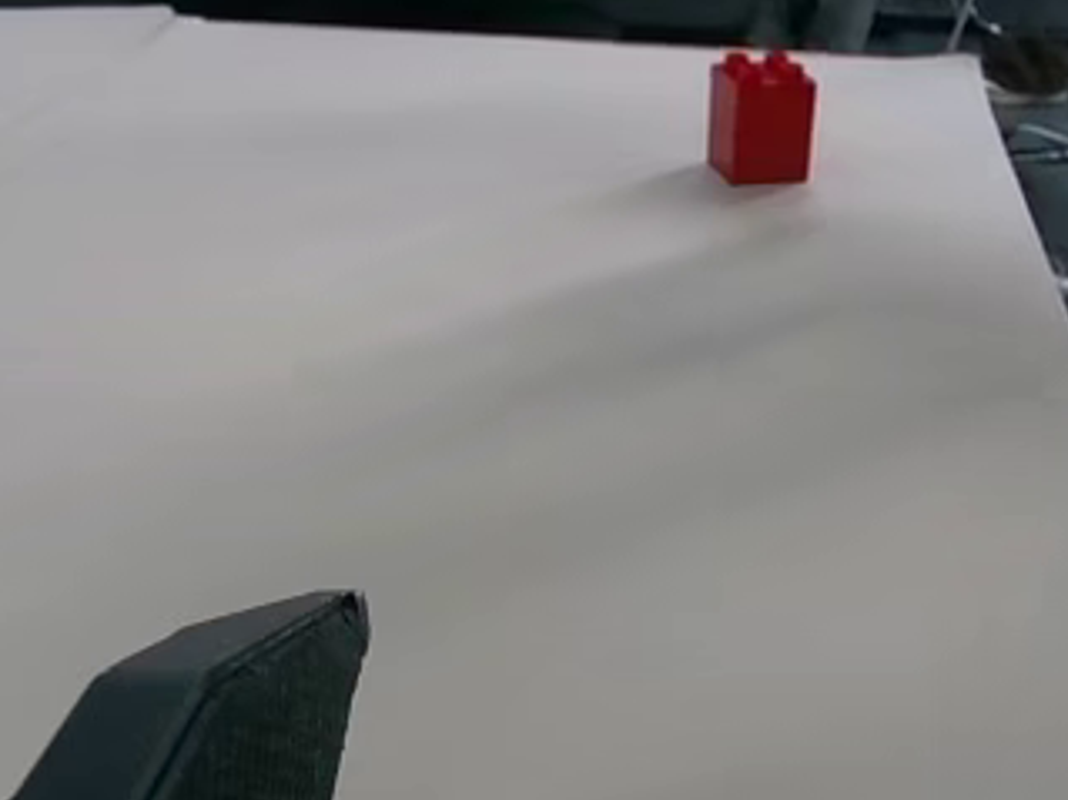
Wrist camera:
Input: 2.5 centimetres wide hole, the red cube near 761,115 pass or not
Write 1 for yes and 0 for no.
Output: 0
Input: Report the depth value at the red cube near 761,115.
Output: 50.4 centimetres
